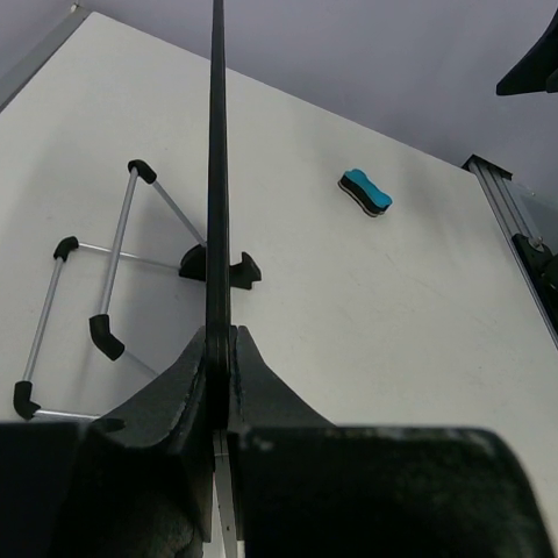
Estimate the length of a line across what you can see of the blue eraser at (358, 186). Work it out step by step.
Actual size ≈ 7.3 cm
Opposite edges: (344, 173), (384, 210)
Size in pixels = √((384 − 344)² + (210 − 173)²) = 54 px
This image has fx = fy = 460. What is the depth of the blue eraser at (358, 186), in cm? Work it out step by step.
Depth = focal length × actual size / size in pixels = 460 × 7.3 / 54 = 62.2 cm
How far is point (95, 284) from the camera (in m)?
0.376
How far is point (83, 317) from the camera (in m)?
0.352
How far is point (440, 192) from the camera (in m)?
0.735
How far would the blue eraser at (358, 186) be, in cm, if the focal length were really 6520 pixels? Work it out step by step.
Depth = focal length × actual size / size in pixels = 6520 × 7.3 / 54 = 881.4 cm
